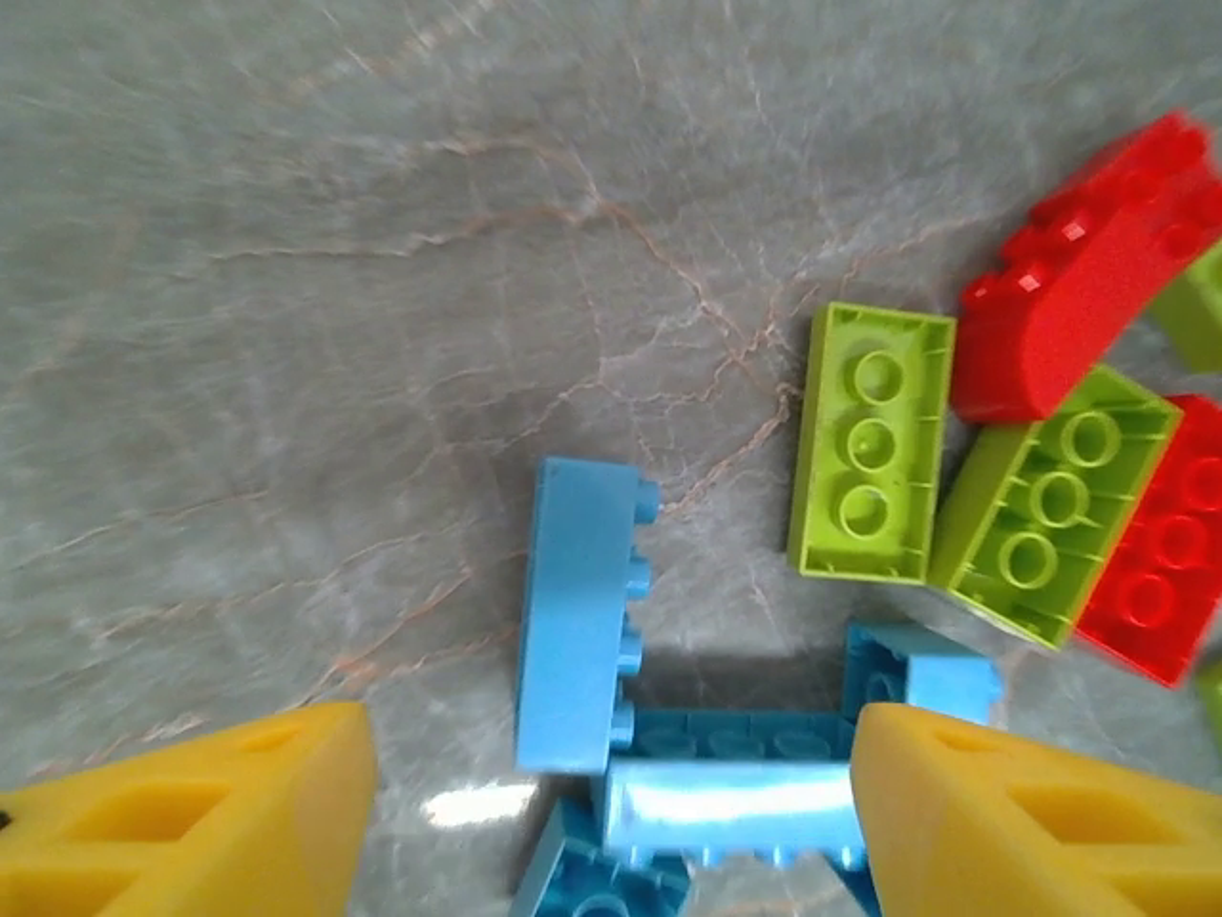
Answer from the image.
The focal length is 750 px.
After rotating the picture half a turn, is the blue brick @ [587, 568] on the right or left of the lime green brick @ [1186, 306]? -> right
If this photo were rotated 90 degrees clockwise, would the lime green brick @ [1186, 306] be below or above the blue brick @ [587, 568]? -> below
